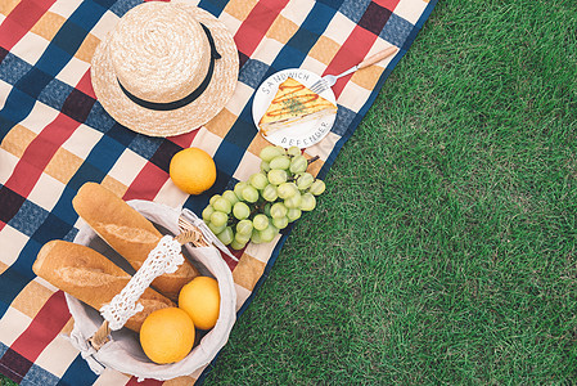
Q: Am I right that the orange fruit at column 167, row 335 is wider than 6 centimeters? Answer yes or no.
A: Yes.
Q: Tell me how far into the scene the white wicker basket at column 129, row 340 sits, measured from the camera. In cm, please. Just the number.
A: 92.3
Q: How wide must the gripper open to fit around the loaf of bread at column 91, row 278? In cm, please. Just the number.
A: 6.6
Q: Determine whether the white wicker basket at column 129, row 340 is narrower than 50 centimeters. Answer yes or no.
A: Yes.
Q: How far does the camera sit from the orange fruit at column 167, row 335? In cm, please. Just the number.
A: 86.3
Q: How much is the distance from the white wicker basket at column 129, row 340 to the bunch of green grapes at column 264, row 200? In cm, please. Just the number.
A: 30.8
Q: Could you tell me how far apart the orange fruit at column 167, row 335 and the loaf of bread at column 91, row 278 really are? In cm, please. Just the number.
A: 13.2
